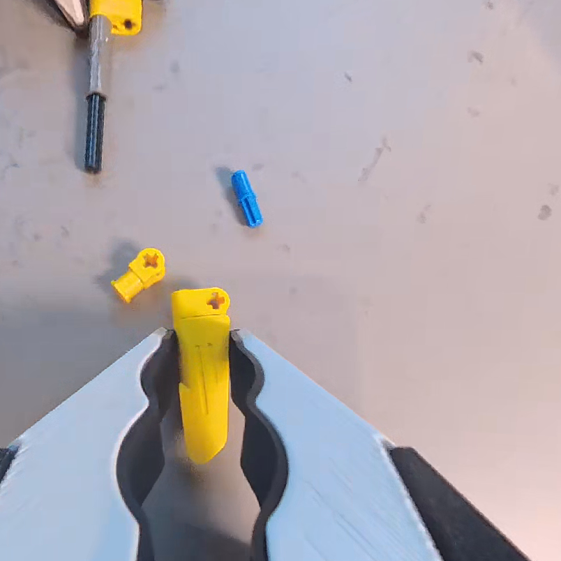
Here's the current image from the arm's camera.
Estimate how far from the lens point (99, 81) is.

16.9 centimeters

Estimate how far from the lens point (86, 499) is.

7.6 centimeters

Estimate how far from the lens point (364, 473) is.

8.7 centimeters

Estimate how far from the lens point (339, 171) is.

18.3 centimeters

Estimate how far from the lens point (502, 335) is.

17.5 centimeters

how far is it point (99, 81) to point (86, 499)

13.0 centimeters

